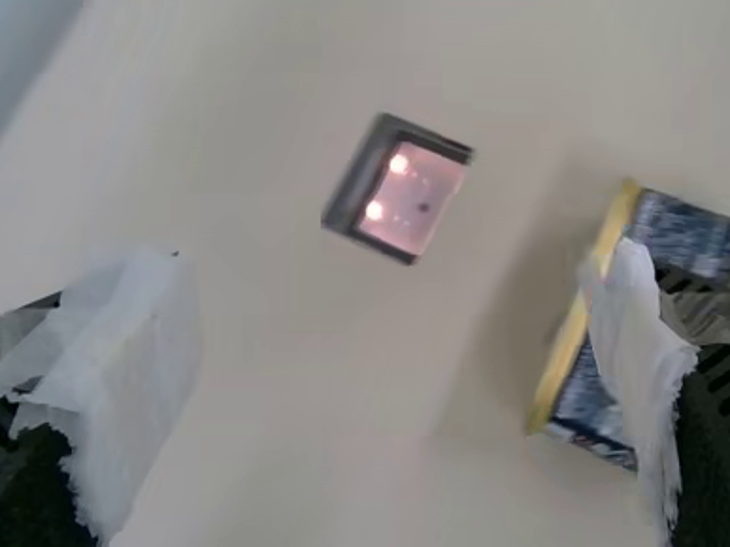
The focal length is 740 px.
Q: Of the spot at pixel (x=236, y=261) and the spot at pixel (x=42, y=78), which one is farther from the camera?
A: spot at pixel (x=42, y=78)
Q: Tell me how far it is between the spot at pixel (x=82, y=34) and the spot at pixel (x=668, y=144). (Unit: inches) Number only.
A: 12.1
Q: I want to know how far the spot at pixel (x=148, y=80) is from the spot at pixel (x=306, y=95). (Unit: inches) Number only.
A: 3.5
Q: What's the camera depth reading for the spot at pixel (x=148, y=80) in inches? Number only.
A: 15.3
Q: farther from camera: the spot at pixel (x=668, y=144) or the spot at pixel (x=82, y=34)?
A: spot at pixel (x=82, y=34)
Q: Camera distance of the spot at pixel (x=306, y=95) in inches? Number only.
A: 14.2
